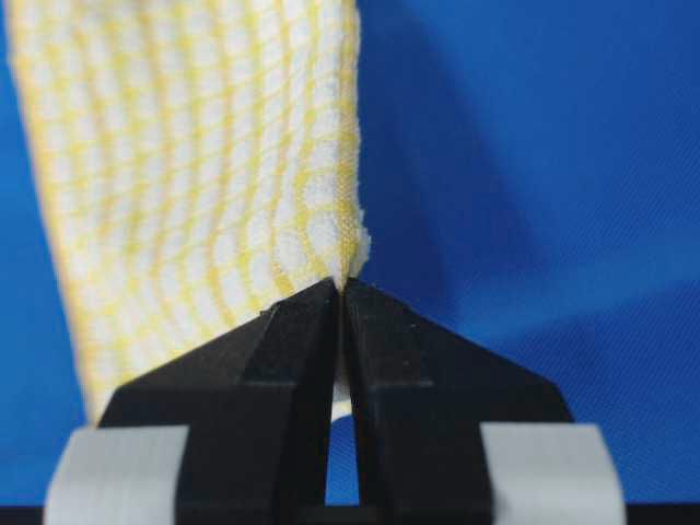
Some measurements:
What depth does the camera see the surface at 675,440 at? [cm] Tell me briefly.
Close to 21.3 cm.

Next, the distance between the surface at 189,35 and the surface at 427,248. [cm] Answer in a sentence.
The distance is about 11.2 cm.

How far is the surface at 482,304 from me, looking through this camera? [cm] Tell me briefly.
23.2 cm.

Say which is more distant from the camera: the surface at 427,248 or the surface at 125,433. Answer in a sentence.
I think the surface at 427,248.

How far does the camera sit from the surface at 189,35? [cm] Tell me briefly.
About 25.0 cm from the camera.

From the camera's point of view, is the surface at 550,321 more than 40 cm away?
No.

Judging from the image, how far is the surface at 675,440 from the surface at 125,433? [cm] Tell me briefly.
Straight line: 18.8 cm.

From where this photo was taken, how far away is the surface at 687,198? [cm] Answer in a sentence.
It's about 22.8 cm away.

